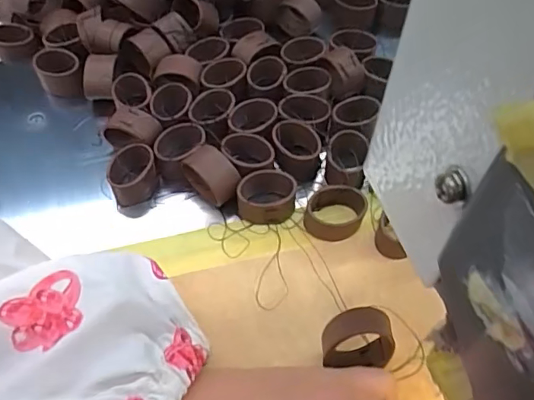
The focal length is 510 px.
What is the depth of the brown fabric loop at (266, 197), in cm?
27.5
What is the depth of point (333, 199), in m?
0.262
